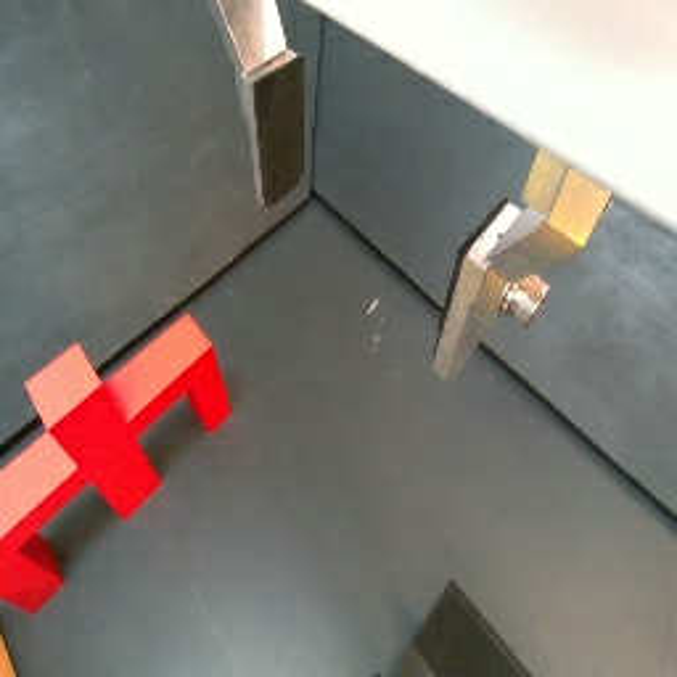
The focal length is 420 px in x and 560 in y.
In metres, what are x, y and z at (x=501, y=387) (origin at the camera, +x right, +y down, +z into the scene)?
(0.139, 0.028, 0.336)

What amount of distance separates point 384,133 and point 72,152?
26.8cm

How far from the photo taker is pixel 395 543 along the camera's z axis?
279mm

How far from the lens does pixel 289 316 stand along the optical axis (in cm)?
37.1

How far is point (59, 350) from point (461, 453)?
314 mm

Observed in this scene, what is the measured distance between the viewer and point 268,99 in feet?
0.506

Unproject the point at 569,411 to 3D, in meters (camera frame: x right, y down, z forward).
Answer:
(0.183, 0.040, 0.314)

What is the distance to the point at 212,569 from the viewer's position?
0.272m

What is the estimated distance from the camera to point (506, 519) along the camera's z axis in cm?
28.6

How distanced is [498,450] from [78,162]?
36.5cm

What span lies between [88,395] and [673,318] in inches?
14.42

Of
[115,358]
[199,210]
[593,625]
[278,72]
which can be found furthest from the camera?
[199,210]

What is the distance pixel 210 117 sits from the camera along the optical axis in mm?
376

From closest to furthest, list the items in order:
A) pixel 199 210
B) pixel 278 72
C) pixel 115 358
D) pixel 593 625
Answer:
pixel 278 72 → pixel 593 625 → pixel 115 358 → pixel 199 210

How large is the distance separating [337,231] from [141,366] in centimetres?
22.5

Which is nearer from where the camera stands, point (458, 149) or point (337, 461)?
point (337, 461)

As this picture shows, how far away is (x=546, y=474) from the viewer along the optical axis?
0.302m

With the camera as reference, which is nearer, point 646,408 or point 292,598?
point 292,598

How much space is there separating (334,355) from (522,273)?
0.248 meters

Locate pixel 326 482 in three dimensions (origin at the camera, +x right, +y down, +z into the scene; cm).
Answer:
(-0.3, 7.7, 29.9)

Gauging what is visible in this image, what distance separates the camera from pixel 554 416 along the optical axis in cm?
32.4

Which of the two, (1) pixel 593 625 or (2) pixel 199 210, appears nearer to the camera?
(1) pixel 593 625

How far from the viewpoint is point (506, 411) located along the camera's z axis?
1.068 ft
